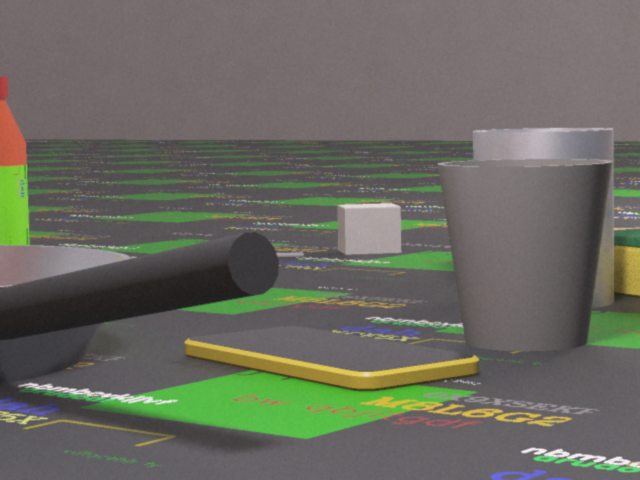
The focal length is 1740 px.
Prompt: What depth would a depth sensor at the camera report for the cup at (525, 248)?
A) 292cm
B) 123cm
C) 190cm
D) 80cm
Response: D)

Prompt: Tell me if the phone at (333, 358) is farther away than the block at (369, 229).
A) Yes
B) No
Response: B)

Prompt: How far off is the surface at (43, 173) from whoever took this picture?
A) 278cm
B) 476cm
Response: A)

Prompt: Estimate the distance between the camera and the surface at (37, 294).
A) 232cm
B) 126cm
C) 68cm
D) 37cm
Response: C)

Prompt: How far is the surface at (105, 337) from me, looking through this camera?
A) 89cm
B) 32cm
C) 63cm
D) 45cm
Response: A)

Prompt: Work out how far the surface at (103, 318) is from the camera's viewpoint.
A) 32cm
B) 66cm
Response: B)

